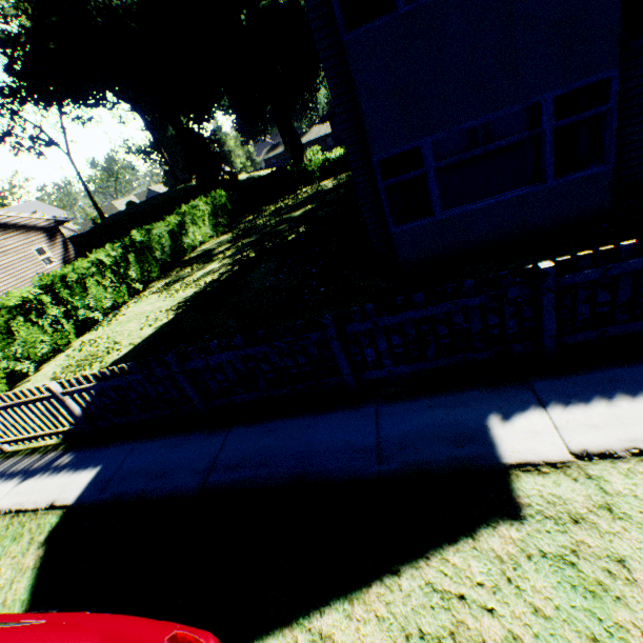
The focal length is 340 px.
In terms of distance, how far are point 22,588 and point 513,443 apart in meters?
5.63

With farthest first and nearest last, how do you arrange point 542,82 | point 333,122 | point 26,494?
1. point 333,122
2. point 542,82
3. point 26,494

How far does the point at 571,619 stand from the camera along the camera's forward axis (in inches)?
86.4

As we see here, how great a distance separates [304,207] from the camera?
20.7 metres

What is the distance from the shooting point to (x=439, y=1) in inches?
214

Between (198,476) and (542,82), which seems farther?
(542,82)

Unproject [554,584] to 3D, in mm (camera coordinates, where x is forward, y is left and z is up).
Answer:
(2365, -1619, -1838)

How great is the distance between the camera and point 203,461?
181 inches

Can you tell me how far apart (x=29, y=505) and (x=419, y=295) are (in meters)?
6.45

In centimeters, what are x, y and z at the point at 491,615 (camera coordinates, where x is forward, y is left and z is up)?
(234, -117, -203)

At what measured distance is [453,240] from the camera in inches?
288

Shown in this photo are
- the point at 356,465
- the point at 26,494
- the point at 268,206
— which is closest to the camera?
the point at 356,465

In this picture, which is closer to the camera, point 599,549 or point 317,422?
point 599,549

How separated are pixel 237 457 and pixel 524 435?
3380mm

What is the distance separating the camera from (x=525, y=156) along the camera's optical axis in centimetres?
1311

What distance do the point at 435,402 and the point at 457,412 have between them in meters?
0.29

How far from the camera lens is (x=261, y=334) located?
4622mm

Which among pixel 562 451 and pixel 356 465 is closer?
pixel 562 451

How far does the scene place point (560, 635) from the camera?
2.15m

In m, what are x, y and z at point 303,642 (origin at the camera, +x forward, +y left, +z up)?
(2.54, 0.14, -2.44)

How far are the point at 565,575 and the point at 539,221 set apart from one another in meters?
6.52

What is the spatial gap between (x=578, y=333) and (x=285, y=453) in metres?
3.81

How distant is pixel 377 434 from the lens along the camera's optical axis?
13.1ft
